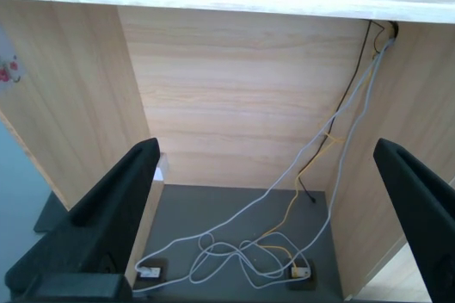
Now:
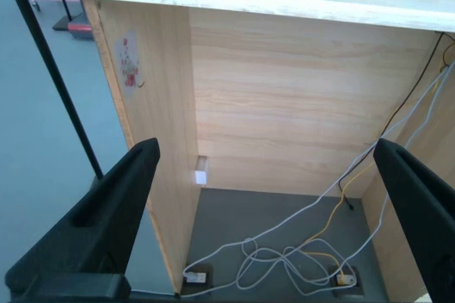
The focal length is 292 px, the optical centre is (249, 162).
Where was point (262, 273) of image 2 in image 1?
[216, 267]
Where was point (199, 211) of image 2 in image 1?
[160, 207]
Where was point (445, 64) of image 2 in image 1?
[376, 52]
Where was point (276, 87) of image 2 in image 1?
[217, 81]
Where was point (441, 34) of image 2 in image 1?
[370, 22]
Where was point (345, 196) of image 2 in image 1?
[305, 189]
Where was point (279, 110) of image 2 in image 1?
[225, 104]
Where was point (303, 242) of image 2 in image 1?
[260, 235]
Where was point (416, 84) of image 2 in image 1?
[355, 74]
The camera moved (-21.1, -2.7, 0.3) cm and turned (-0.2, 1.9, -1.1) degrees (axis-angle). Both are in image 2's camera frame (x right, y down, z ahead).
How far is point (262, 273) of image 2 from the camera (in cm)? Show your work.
In image 1: (216, 267)
Lens distortion: small
With the camera's turn undone = (216, 267) rotated by (0.2, -1.9, 1.1) degrees = (204, 266)
Disparity in x = 204 - 262 = -58 px
Pixels from centre = 204 - 249 = -45 px
Depth = (focal length · move right - pixels from centre · move ahead) / disparity = (292 · (-21.1) - (-45) · 0.3) / (-58) = (-6161.2 - (-13.5)) / (-58) = -6147.7 / (-58) = 106.0 cm
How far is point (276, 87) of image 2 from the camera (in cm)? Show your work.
In image 1: (217, 81)
Lens distortion: small
With the camera's turn undone = (217, 81) rotated by (0.2, -1.9, 1.1) degrees = (209, 79)
Disparity in x = 209 - 276 = -67 px
Pixels from centre = 209 - 249 = -40 px
Depth = (focal length · move right - pixels from centre · move ahead) / disparity = (292 · (-21.1) - (-40) · 0.3) / (-67) = (-6161.2 - (-12)) / (-67) = -6149.2 / (-67) = 91.8 cm
